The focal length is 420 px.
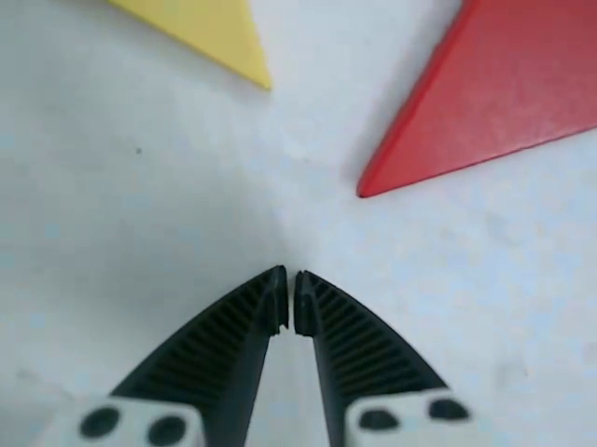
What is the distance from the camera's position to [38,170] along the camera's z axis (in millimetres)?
111

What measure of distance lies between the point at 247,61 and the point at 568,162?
8.7cm

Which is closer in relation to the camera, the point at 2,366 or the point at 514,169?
the point at 514,169

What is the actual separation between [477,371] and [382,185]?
0.242 feet

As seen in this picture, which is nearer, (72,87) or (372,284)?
(72,87)

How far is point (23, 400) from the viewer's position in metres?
0.138

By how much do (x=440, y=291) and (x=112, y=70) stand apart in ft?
0.351

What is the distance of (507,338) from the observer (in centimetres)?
13.2

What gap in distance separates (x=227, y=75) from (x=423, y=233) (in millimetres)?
68

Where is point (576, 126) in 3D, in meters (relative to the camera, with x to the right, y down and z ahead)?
(0.064, -0.023, 0.100)

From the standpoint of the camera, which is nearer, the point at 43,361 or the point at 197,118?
the point at 197,118

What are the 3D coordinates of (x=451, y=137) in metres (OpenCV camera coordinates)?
(0.034, -0.021, 0.102)

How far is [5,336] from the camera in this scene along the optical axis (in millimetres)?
129

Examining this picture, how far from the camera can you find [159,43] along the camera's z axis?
0.331ft

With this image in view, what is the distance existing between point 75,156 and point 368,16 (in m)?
0.082

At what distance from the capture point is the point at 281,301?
115 mm

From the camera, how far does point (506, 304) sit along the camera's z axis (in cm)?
12.8

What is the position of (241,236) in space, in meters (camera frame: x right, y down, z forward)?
(-0.019, 0.003, 0.119)

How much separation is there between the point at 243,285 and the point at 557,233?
0.089 meters

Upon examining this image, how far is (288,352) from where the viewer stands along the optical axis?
13.3cm

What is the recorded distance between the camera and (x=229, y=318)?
104 millimetres
